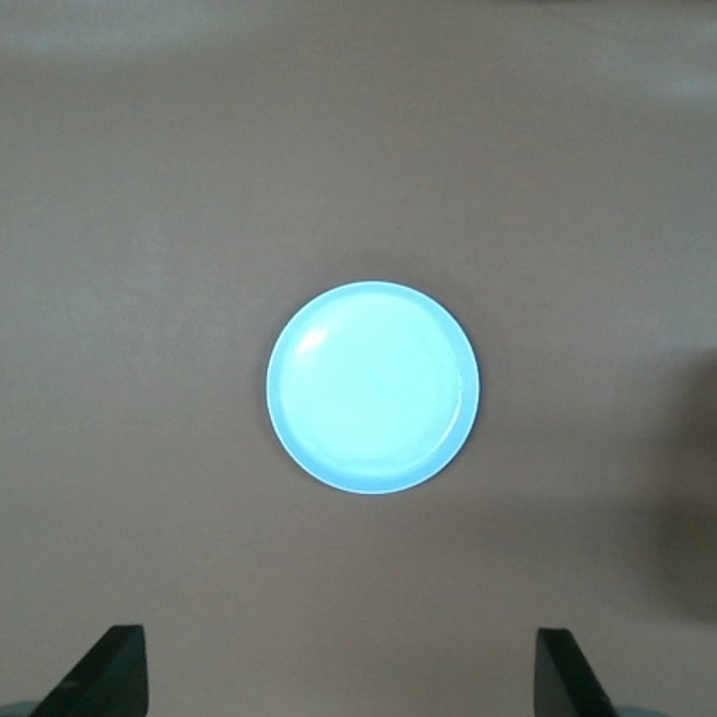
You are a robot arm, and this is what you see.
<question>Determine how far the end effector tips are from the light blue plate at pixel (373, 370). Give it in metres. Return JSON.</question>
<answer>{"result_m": 0.437}</answer>
